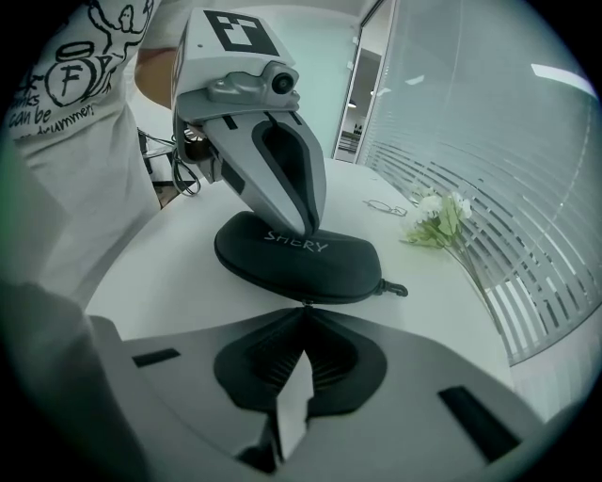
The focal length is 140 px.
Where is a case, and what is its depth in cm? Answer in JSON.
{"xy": [329, 268], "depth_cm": 9.4}
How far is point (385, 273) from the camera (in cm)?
16.2
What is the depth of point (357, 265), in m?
0.10
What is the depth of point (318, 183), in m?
0.10
